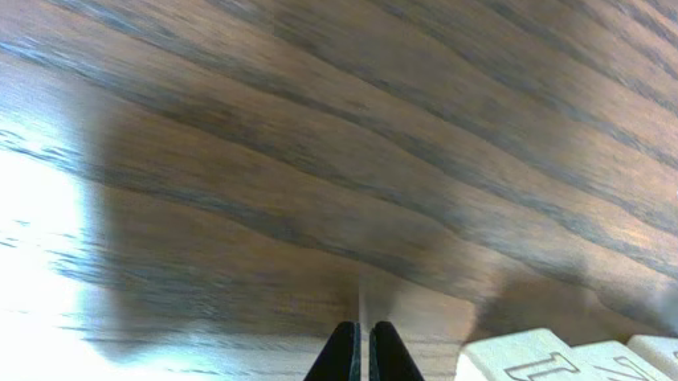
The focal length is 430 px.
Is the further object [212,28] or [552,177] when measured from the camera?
[552,177]

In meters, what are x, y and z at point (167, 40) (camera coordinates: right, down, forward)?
(-0.028, -0.024, 0.071)

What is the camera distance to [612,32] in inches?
3.78

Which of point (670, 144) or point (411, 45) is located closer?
point (411, 45)

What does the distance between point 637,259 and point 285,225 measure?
10.8 centimetres

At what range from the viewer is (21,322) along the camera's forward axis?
3.07 inches

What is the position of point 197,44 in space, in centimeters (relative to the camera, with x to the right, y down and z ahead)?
(-2.3, -2.4, 7.2)

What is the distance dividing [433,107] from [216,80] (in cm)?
4.3

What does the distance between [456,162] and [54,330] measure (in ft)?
0.278

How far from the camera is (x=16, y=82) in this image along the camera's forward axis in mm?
67

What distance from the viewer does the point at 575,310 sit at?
4.82 inches

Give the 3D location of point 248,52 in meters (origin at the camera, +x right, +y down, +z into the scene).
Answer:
(-0.016, -0.024, 0.075)

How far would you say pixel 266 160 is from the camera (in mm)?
82

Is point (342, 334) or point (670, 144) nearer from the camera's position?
point (342, 334)

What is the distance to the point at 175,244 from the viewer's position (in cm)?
8.2

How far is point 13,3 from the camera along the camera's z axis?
0.064m

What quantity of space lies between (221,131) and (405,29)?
0.039 metres

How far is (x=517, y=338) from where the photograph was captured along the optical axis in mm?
115

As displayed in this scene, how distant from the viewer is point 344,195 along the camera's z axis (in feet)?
0.291

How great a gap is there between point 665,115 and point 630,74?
0.063 ft

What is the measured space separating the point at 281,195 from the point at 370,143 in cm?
2.0
